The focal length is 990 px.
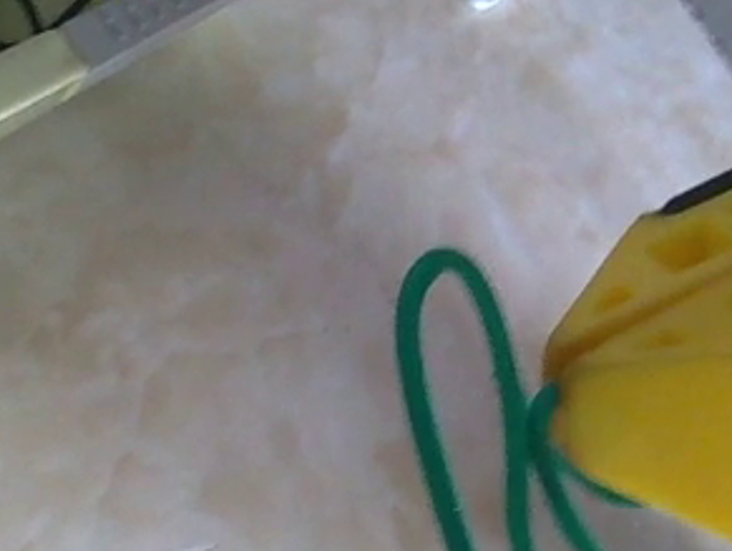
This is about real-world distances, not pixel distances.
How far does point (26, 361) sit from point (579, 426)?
0.16 meters

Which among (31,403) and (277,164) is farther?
(277,164)

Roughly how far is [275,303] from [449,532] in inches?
3.53

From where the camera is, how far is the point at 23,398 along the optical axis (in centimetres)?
24.2

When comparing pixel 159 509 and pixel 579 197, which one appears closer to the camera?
pixel 159 509

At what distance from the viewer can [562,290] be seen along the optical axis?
395 millimetres

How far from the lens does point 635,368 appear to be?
0.12 meters

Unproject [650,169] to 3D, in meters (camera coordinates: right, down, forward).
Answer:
(0.129, -0.049, 0.469)

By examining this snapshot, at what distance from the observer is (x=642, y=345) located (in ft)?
0.42

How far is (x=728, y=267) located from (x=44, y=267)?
18.1 cm

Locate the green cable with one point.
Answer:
[426, 421]

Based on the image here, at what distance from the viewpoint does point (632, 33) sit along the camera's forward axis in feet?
1.67

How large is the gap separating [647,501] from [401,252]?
8.65 inches

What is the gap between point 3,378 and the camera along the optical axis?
0.788 ft

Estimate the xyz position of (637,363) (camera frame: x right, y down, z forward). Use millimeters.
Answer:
(33, 11, 126)

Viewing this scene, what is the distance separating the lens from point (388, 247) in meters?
0.34

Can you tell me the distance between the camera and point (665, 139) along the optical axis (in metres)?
0.49

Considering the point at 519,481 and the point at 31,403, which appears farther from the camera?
the point at 519,481
